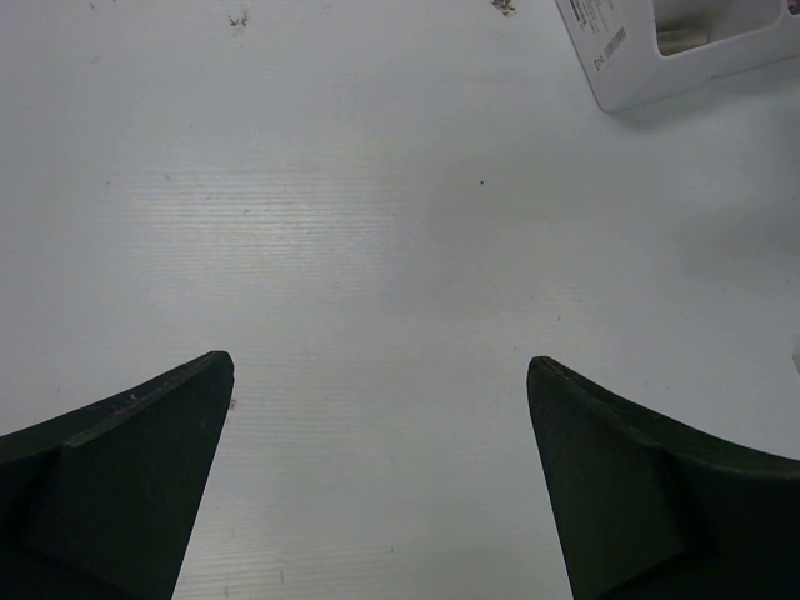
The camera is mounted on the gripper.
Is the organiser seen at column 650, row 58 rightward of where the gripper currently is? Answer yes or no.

yes

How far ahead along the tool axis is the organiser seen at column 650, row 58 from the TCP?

~9.1 inches

